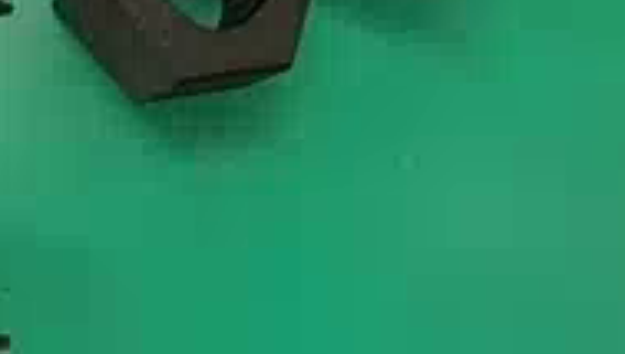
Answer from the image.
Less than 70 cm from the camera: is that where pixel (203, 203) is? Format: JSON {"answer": true}
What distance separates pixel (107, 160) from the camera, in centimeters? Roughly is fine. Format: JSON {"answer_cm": 29}
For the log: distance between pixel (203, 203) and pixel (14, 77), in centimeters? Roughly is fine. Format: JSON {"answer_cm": 9}
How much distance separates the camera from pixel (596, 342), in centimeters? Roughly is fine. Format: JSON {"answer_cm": 43}
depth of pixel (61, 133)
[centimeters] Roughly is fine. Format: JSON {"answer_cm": 28}
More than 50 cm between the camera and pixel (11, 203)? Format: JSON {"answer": false}
